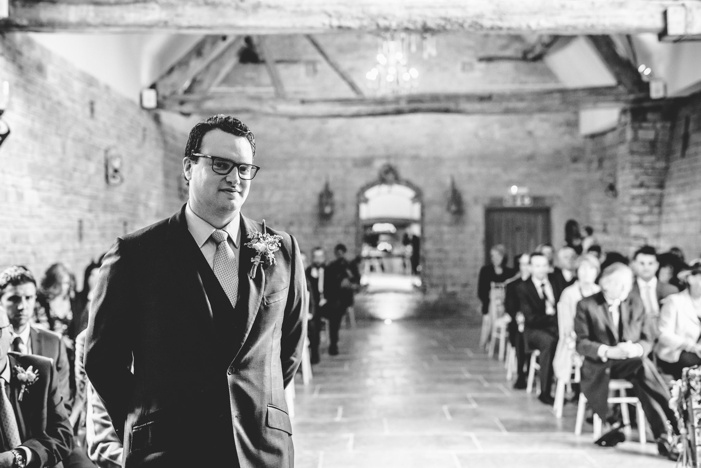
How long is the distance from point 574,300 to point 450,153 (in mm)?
6890

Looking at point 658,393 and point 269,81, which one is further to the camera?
point 269,81

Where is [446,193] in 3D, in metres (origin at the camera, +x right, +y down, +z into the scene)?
(1.78, -0.76, 11.11)

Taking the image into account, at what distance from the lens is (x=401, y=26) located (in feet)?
16.3

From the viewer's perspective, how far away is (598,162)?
10.6 m

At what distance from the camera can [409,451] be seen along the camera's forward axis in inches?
151

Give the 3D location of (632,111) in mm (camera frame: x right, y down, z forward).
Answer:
(4033, -1753, 8539)

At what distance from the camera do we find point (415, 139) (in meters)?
11.2

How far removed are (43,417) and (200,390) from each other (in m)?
1.23

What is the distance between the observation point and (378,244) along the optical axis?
63.4ft

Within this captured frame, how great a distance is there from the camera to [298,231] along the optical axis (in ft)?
36.9

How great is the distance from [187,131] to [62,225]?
4.80 m

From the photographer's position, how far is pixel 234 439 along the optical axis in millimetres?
1444

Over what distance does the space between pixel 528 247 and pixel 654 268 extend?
6.26m

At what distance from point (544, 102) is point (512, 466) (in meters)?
5.88

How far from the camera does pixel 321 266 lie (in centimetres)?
789

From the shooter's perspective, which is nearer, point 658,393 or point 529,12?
point 658,393

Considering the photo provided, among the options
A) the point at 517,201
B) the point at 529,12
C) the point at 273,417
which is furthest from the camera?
the point at 517,201

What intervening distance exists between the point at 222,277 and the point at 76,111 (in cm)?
545

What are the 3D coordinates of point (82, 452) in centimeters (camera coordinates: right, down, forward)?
(-116, 95, 259)

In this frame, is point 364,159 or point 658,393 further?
point 364,159

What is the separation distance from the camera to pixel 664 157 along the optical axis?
28.0ft

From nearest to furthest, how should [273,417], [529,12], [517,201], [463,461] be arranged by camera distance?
1. [273,417]
2. [463,461]
3. [529,12]
4. [517,201]
